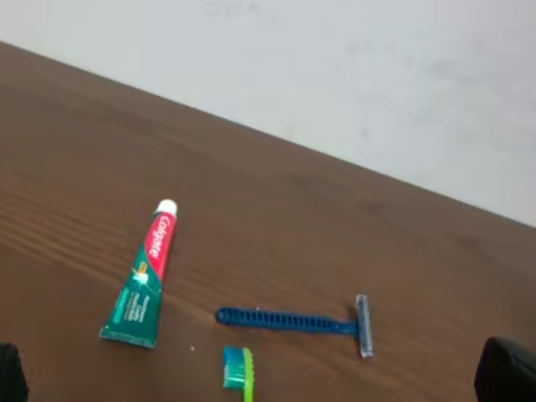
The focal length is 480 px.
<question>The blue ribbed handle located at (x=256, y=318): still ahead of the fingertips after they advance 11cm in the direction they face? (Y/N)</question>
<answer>Y</answer>
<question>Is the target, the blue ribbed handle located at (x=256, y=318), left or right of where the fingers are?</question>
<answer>right</answer>
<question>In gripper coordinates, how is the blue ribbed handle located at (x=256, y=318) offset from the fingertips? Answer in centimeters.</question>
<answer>right: 1.3cm, down: 15.3cm, forward: 19.3cm</answer>
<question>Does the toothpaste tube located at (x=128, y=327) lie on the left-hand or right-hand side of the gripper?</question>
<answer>left</answer>
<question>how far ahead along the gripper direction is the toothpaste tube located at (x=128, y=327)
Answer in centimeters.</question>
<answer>15.9cm</answer>
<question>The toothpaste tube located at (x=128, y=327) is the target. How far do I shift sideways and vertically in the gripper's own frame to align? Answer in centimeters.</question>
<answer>left: 6.8cm, down: 13.1cm</answer>
